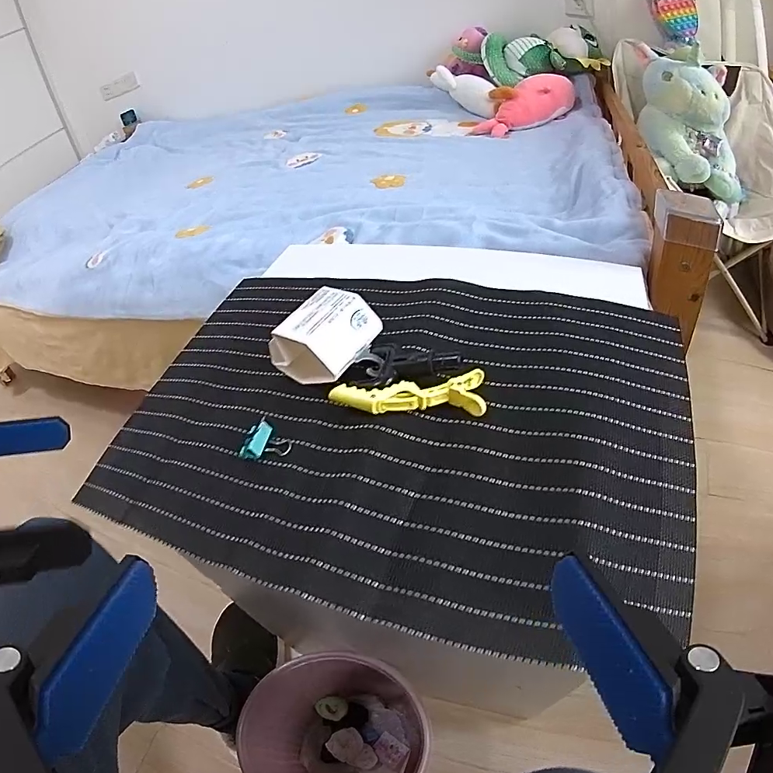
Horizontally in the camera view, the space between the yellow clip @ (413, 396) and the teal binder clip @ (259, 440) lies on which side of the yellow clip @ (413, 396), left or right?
Left
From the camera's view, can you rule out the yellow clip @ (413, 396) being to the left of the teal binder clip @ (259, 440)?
Yes
